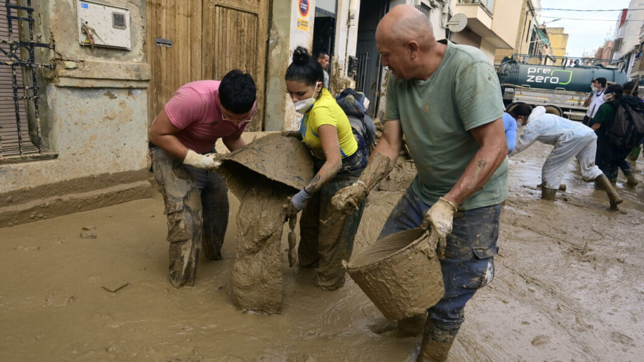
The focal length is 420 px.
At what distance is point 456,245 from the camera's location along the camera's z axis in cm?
201

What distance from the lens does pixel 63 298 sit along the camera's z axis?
2.51 metres

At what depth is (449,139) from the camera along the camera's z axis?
1936 mm

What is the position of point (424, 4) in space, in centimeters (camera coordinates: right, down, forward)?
(265, -456, 1091)

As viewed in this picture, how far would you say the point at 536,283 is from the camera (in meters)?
3.46

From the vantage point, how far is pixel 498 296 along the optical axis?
3.18 m

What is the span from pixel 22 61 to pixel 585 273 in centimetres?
503

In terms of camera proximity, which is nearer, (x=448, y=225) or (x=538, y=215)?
(x=448, y=225)

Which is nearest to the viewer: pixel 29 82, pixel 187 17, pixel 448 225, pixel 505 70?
pixel 448 225

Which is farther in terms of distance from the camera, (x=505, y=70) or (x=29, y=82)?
(x=505, y=70)

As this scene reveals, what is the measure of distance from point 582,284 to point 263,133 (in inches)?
161

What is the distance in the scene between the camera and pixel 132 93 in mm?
4023

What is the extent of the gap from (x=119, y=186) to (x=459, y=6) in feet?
49.5

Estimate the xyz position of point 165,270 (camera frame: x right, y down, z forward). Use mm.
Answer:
(-1104, 633, 2994)

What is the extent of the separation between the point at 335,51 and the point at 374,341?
6293 millimetres

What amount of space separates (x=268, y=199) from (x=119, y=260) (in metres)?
1.26

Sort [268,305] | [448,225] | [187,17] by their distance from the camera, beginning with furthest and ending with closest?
[187,17], [268,305], [448,225]

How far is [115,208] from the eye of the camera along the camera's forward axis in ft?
13.1

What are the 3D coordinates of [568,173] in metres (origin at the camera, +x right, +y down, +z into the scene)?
(4.82, -0.14, 8.28)

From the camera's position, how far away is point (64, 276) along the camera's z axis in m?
2.75

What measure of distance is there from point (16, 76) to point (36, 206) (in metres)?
1.12

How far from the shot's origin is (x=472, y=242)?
1985 mm

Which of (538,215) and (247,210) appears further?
(538,215)
